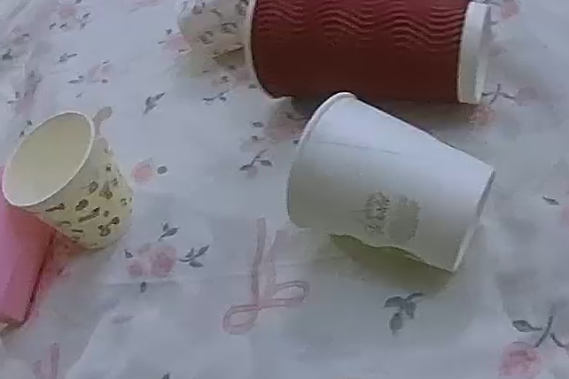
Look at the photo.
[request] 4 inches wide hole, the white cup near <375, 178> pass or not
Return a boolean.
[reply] true
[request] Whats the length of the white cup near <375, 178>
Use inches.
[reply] I'd say 3.3 inches.
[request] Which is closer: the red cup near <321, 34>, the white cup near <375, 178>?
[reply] Going with the white cup.
